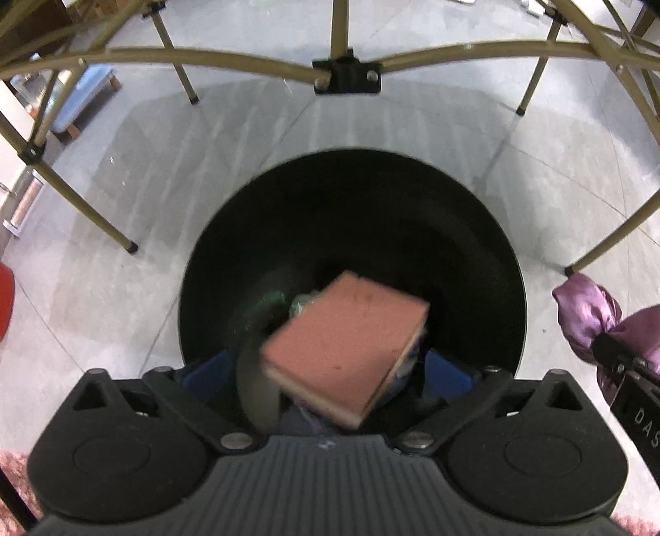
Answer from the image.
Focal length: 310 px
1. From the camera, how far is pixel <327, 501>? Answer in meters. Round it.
0.04 m
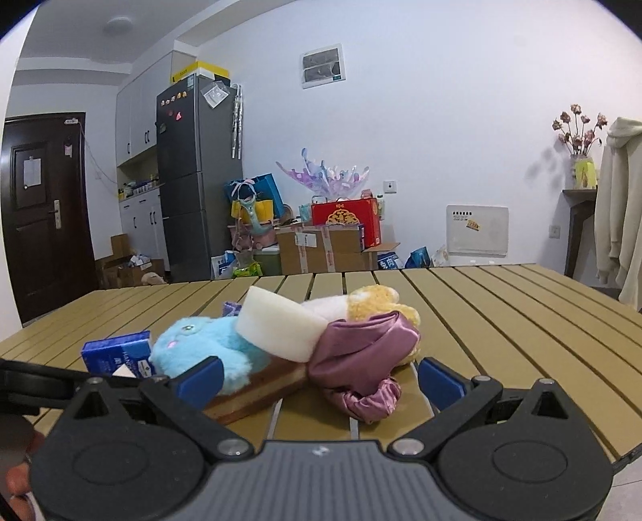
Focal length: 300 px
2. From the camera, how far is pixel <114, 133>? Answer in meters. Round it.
2.61 m
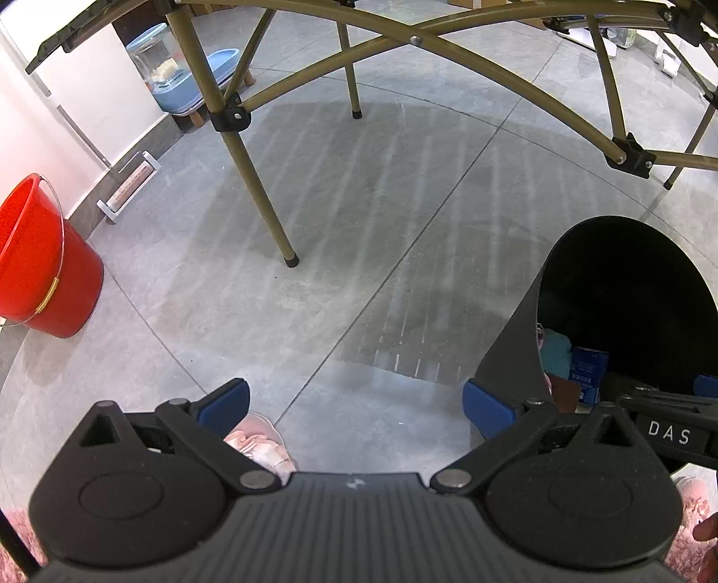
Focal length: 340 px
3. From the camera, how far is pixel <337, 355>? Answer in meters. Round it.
0.50 m
